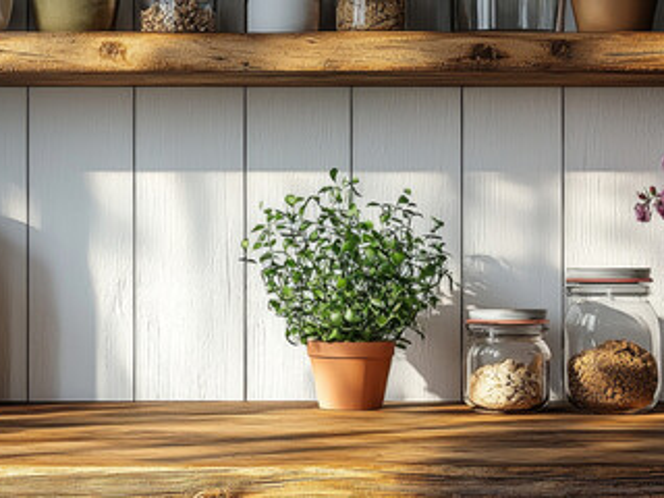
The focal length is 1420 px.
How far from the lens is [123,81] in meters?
1.87

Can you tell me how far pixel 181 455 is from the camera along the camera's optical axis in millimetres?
1483

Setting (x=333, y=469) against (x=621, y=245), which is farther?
(x=621, y=245)

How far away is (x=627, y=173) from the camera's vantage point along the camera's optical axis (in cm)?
198

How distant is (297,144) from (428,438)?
534 mm

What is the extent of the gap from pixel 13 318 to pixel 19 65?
41cm

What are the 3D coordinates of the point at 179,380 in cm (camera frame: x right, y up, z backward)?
(-21, -18, -197)

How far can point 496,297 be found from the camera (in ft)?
6.50

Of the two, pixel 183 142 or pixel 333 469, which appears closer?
pixel 333 469

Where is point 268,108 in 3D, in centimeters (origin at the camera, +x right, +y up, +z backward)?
(-9, 19, -197)

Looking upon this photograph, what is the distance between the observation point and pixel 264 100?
197cm

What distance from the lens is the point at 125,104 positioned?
196 centimetres

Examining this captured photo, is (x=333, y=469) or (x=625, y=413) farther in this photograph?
(x=625, y=413)

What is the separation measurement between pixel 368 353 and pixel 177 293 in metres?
0.31

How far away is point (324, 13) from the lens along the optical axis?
195 cm

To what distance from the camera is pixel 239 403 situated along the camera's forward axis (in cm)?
194

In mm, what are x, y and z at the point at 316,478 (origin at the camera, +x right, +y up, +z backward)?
(-16, -228, -1413)

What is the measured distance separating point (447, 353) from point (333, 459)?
0.55m

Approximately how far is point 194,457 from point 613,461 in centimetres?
43

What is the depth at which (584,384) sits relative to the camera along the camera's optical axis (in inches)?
72.0

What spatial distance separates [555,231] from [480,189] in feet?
0.39
